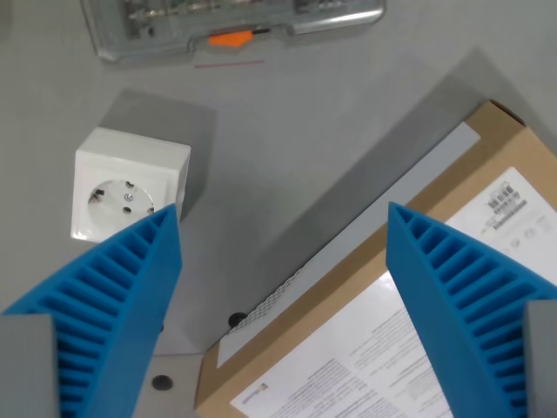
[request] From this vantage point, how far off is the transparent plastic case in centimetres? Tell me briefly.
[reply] Estimated at 31.1 cm.
